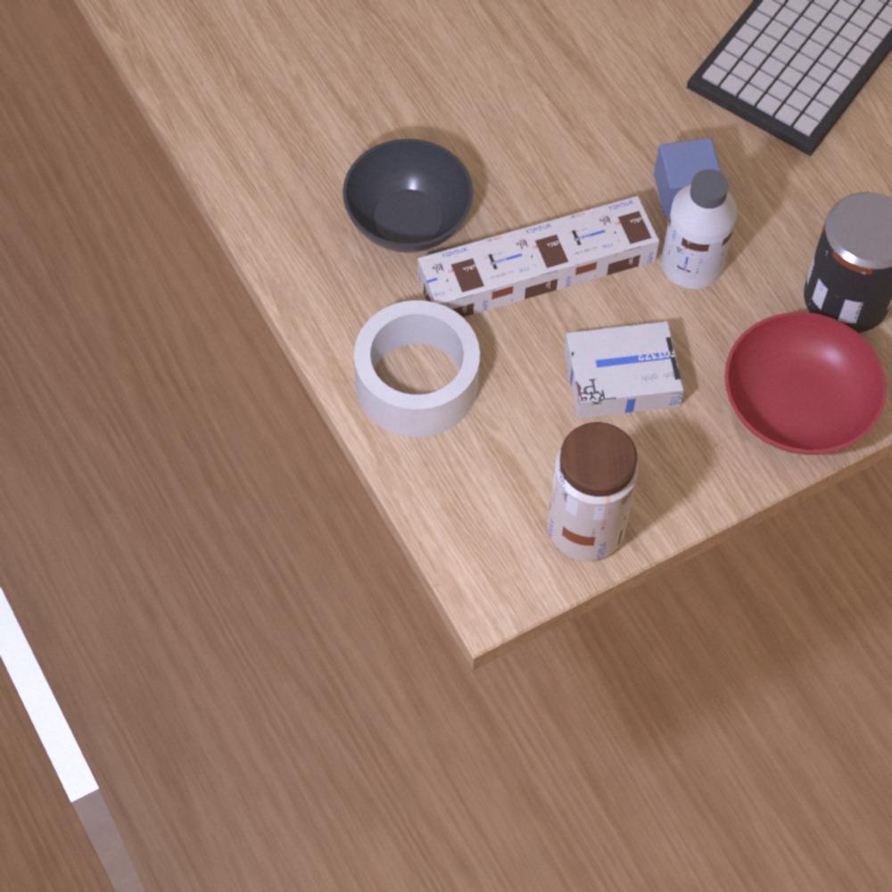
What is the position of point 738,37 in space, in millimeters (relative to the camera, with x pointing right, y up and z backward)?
(266, 371, -1812)

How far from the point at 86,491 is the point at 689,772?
79.1 cm

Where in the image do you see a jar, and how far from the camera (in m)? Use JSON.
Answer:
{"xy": [592, 491], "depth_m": 1.474}

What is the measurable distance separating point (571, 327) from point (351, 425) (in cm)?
20.6

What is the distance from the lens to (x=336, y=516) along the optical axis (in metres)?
2.390

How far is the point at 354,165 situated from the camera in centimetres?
170.7

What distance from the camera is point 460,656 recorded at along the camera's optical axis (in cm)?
230.9

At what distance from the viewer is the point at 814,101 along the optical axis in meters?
1.777

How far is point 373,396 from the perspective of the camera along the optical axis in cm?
160.1

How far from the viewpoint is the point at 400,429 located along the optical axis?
64.00 inches

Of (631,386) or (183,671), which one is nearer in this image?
(631,386)

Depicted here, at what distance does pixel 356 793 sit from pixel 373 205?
781mm

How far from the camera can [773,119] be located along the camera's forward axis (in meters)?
1.771

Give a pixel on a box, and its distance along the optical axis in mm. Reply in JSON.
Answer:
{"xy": [623, 369], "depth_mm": 1632}

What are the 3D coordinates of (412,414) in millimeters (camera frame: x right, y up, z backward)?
(-27, 25, -1599)

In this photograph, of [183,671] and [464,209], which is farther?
[183,671]

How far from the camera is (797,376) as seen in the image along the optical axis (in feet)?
5.447

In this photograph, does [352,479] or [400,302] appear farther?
[352,479]

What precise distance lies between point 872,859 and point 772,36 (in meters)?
0.936
